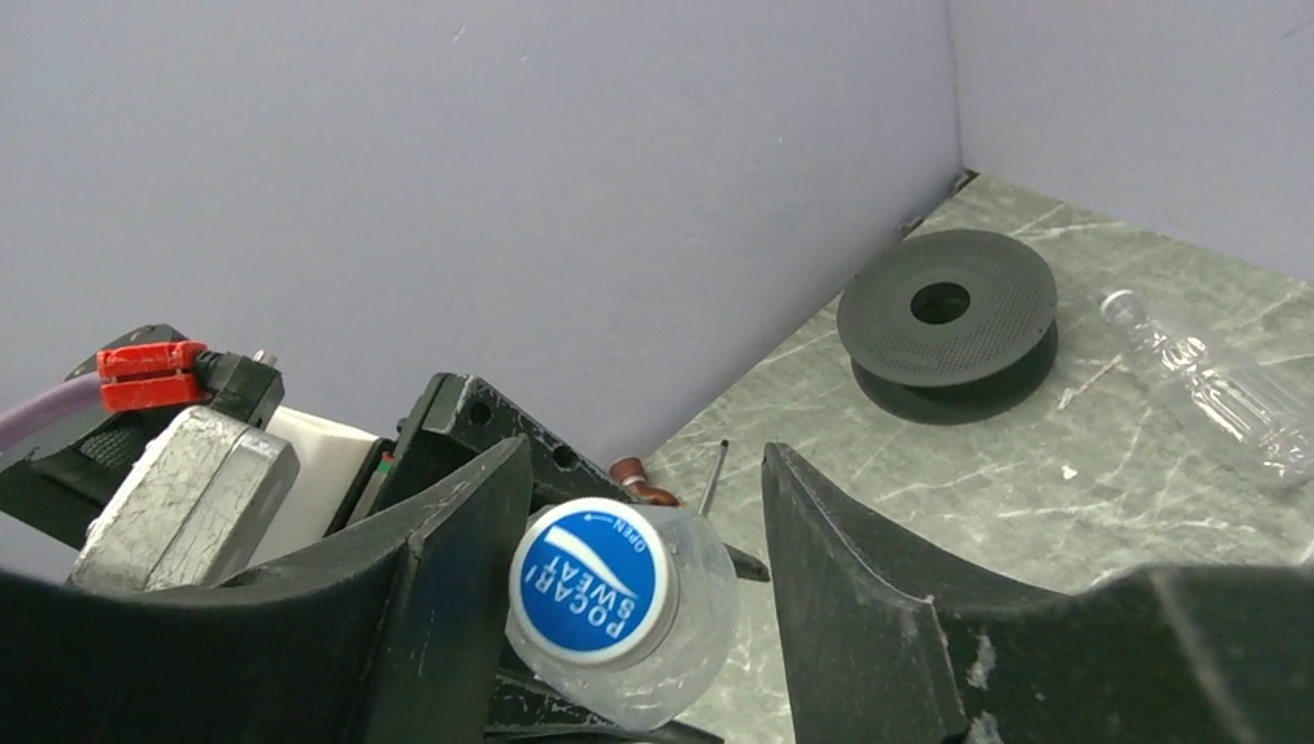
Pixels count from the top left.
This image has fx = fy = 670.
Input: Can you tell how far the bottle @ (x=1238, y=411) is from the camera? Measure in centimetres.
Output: 49.6
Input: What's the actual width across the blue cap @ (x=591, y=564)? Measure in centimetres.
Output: 2.9
